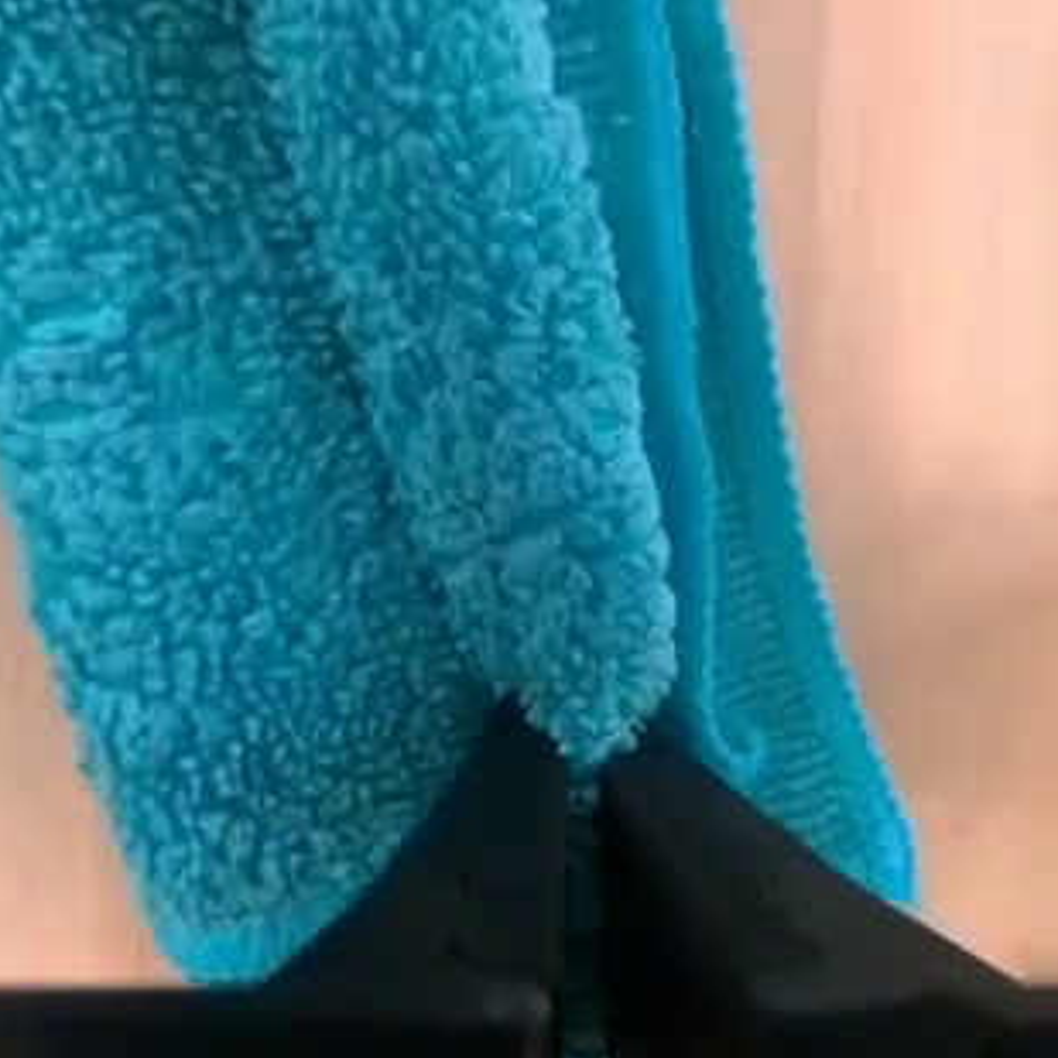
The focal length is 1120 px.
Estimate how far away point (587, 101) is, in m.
0.101
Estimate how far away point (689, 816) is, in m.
0.079
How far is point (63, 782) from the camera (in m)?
0.126
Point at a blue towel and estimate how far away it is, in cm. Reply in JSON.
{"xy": [326, 179], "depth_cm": 9.7}
